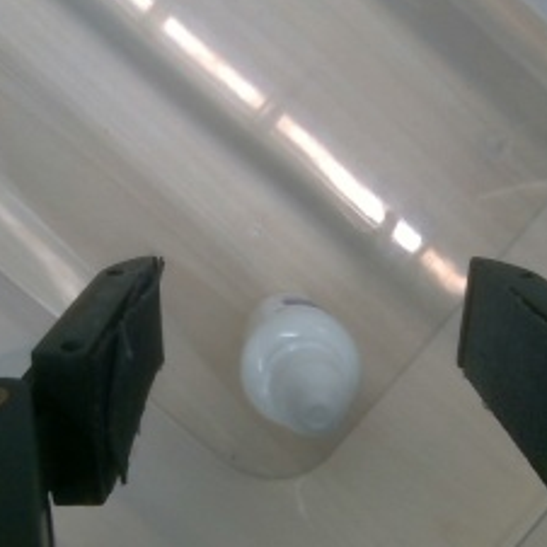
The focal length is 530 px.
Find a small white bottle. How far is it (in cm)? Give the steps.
Location: (301, 359)
Opposite edges: (249, 339), (355, 392)
Apparent size = sqrt((355 - 249)^2 + (392 - 339)^2) = 119 px
Actual size: about 4.2 cm
Depth = focal length * actual size / apparent size = 530 * 4.2 / 119 = 18.7 cm
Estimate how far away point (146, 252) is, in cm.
18.1
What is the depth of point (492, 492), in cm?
19.0
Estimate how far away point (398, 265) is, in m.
0.185
